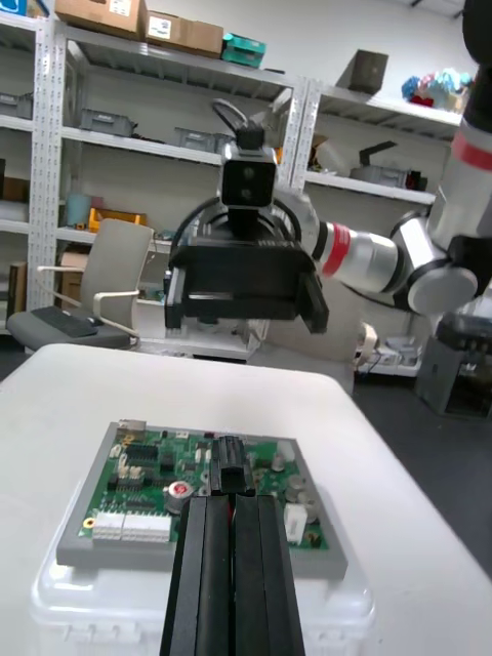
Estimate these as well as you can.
Does pixel (371, 360) appear deeper in the image than pixel (444, 610)? Yes or no?
=> yes
What distance separates pixel (74, 262) from the camera? (in m) Number only.
=> 2.41
Give me the depth of pixel (315, 28). (in m) Number only.
=> 2.72
